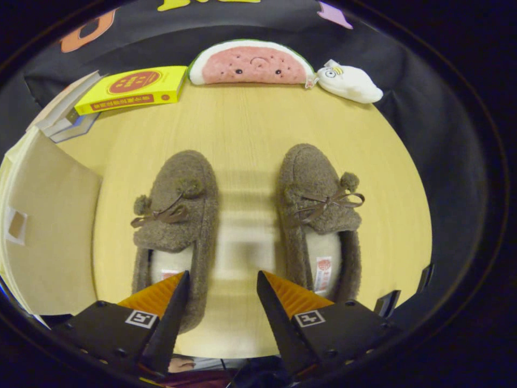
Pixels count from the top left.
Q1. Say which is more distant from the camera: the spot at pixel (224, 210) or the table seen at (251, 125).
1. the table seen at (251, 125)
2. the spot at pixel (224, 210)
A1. 1

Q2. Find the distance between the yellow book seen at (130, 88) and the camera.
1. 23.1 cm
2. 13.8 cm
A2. 1

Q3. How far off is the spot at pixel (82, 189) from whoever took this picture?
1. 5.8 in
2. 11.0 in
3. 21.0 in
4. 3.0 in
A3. 1

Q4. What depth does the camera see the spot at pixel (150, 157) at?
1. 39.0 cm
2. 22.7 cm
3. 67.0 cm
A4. 2

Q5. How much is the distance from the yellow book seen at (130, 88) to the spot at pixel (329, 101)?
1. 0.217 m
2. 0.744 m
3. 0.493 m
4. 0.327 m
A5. 3

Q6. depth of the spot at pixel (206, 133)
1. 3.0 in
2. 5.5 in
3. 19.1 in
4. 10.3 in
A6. 4

